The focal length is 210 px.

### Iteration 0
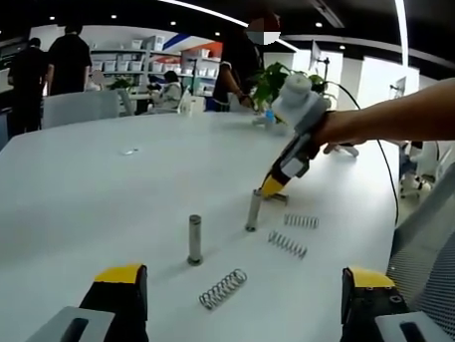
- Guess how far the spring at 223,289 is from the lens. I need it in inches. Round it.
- 7 inches.
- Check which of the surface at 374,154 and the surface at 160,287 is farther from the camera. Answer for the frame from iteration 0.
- The surface at 374,154.

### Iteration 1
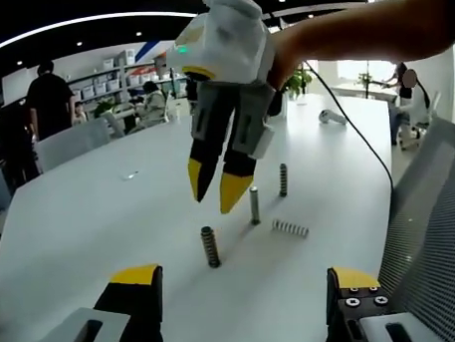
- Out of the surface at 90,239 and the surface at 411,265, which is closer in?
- The surface at 411,265.
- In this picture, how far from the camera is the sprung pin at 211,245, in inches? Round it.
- 9 inches.
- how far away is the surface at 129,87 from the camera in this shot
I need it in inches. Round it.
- 183 inches.
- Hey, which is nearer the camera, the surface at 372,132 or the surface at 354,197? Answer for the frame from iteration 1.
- The surface at 354,197.
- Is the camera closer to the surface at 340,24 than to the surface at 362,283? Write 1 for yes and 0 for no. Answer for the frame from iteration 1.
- 0
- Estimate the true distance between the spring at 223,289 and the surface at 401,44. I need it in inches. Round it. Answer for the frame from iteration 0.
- 204 inches.
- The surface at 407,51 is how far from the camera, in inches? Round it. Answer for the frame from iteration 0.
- 104 inches.
